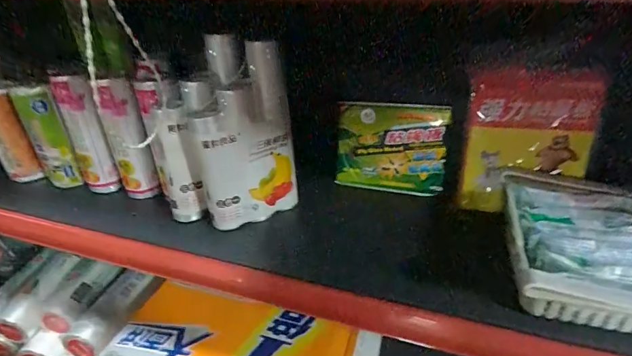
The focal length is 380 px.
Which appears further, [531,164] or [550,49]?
[531,164]

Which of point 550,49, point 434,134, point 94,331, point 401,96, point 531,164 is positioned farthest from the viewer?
point 94,331

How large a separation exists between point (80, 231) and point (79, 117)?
0.593ft

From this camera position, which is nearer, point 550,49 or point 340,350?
point 550,49

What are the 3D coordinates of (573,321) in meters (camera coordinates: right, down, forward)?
(0.259, 0.144, 0.390)

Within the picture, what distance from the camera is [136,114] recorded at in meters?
0.57

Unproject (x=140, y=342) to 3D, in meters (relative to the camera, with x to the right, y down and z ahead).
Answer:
(-0.312, 0.293, 0.669)

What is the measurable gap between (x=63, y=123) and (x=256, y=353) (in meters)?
0.50

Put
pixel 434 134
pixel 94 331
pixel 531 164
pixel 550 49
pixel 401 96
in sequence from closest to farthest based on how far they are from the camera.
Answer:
1. pixel 550 49
2. pixel 531 164
3. pixel 434 134
4. pixel 401 96
5. pixel 94 331

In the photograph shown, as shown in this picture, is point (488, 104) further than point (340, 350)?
No

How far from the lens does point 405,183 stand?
2.047 ft

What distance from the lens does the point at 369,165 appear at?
0.64 metres

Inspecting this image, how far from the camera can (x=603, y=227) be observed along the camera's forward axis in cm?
43.0

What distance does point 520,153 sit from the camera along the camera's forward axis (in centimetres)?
52.5

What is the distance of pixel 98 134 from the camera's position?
23.73 inches

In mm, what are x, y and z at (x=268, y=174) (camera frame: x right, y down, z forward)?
(-69, -5, 544)

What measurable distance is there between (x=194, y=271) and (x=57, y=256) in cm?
64.3

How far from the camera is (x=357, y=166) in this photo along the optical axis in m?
0.65

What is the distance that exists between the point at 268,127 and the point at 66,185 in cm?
43.4

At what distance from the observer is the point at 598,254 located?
1.310 feet

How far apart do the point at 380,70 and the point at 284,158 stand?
19.3 centimetres

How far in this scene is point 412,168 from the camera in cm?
60.8

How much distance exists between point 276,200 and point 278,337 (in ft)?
0.90
